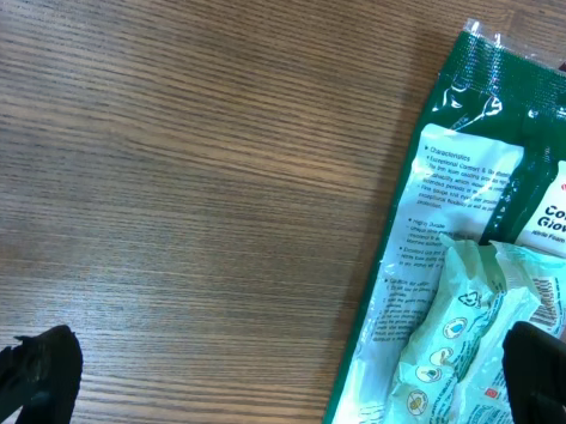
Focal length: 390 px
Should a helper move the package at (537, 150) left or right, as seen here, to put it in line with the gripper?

left

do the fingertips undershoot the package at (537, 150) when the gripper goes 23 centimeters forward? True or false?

False.

